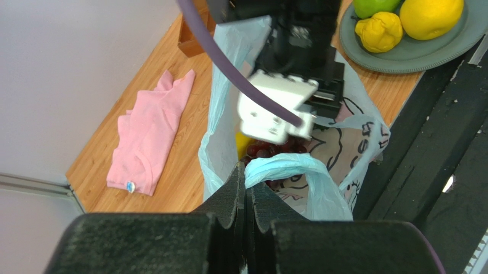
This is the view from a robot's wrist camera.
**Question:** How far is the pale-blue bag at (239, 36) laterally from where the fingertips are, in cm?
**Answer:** 0.9 cm left.

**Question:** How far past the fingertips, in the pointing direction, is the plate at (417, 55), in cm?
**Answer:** Close to 28.2 cm.

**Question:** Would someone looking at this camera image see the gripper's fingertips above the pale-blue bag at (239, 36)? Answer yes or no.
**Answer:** No.

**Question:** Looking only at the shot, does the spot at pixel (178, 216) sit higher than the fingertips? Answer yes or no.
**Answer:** No.

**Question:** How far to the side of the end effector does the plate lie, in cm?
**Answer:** 27.6 cm right, roughly.

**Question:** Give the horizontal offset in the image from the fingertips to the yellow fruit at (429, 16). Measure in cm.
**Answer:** 25.8 cm right, more or less.

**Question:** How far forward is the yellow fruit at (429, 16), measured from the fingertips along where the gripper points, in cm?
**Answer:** 28.0 cm more.

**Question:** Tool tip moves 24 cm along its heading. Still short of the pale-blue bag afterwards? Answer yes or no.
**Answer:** No.

